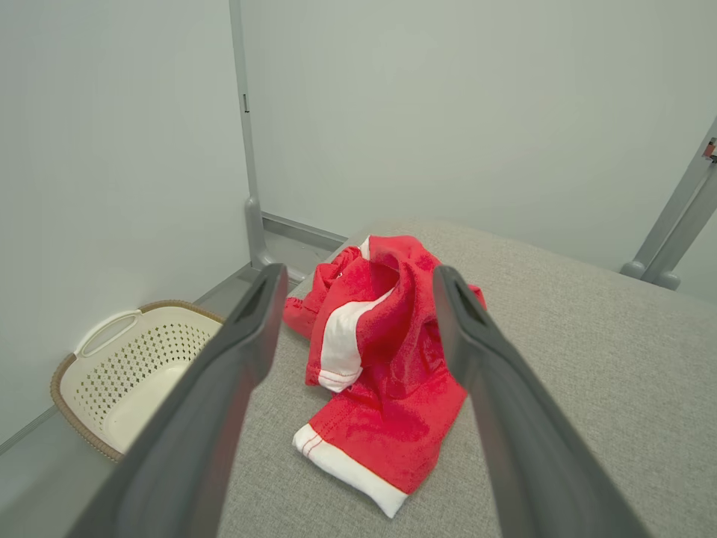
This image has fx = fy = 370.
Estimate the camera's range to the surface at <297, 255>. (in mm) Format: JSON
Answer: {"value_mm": 1053}
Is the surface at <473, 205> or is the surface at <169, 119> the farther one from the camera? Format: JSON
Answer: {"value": "surface at <473, 205>"}
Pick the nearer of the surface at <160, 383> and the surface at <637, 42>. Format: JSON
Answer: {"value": "surface at <637, 42>"}
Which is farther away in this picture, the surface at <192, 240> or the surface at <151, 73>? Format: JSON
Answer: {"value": "surface at <192, 240>"}
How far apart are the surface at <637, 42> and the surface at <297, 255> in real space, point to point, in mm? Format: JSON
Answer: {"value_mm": 862}
